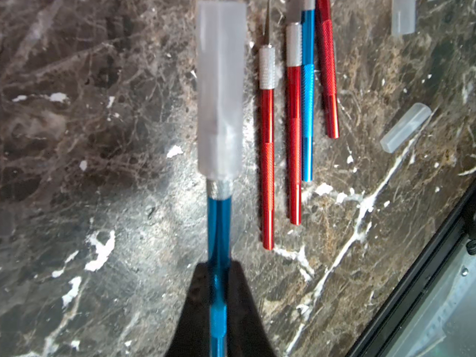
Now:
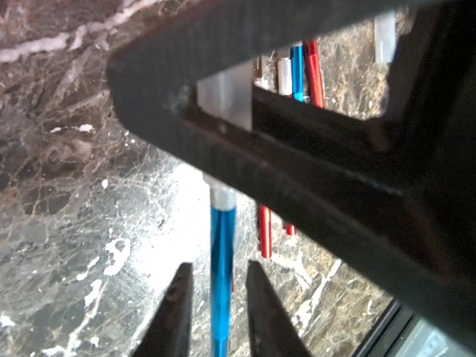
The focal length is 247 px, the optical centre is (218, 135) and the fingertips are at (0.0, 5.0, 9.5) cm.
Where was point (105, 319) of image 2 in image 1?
[87, 320]
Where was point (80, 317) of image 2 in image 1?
[57, 319]
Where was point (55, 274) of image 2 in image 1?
[26, 271]
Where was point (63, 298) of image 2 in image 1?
[36, 298]
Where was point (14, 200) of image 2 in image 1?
out of view
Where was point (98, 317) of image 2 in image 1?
[79, 317]
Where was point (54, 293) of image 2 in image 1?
[24, 292]
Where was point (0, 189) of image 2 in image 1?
out of view
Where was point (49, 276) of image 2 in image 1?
[18, 273]
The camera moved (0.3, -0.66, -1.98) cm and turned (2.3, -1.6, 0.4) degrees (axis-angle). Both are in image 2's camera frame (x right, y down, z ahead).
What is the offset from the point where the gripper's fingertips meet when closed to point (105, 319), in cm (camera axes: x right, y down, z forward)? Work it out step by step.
Same point in image 1: (87, 320)
Lens distortion: small
Without the rotation = (87, 320) rotated by (-2.3, 1.6, -0.4) degrees = (93, 334)
Shift in y = 334 - 319 = 15 px
Pixels from centre = 334 - 135 = 199 px
Depth = (focal length * move down - pixels from centre * move ahead) / shift = (247 * (-0.66) - 199 * (-1.98)) / 15 = (-163.02 - (-394.02)) / 15 = 231 / 15 = 15.4 cm
Right of the camera ~ -7.0 cm
Down from the camera ~ 10.8 cm
From the fingertips = (right, down, depth) - fingertips = (-7.0, 10.8, 15.4) - (0.0, 5.0, 9.5) = (-7.0, 5.8, 5.9) cm
Would closing now pinch that exact spot? no
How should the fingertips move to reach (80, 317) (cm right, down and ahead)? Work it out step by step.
Same point in image 1: (57, 319)
Lens distortion: small
Without the rotation = (57, 319) rotated by (-2.3, 1.6, -0.4) degrees = (63, 333)
Shift in x = 63 - 80 = -17 px
Pixels from centre = 63 - 218 = -155 px
Depth = (focal length * move right - pixels from centre * move ahead) / shift = (247 * 0.3 - (-155) * (-1.98)) / (-17) = (74.1 - 306.9) / (-17) = -232.8 / (-17) = 13.7 cm
Right of the camera ~ -7.7 cm
Down from the camera ~ 9.5 cm
From the fingertips = (right, down, depth) - fingertips = (-7.7, 9.5, 13.7) - (0.0, 5.0, 9.5) = (-7.7, 4.5, 4.2) cm
Would closing now pinch that exact spot? no
